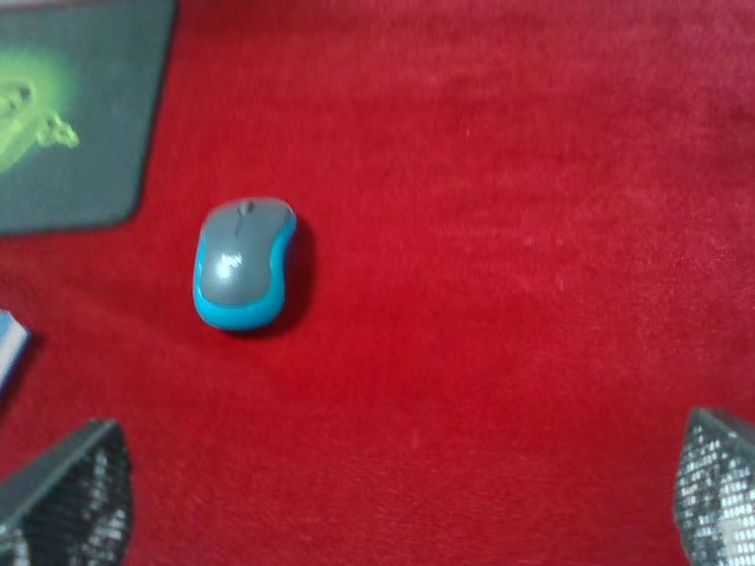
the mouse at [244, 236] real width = 0.054 m.
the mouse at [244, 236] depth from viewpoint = 0.425 m.
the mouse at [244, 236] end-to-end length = 0.086 m.
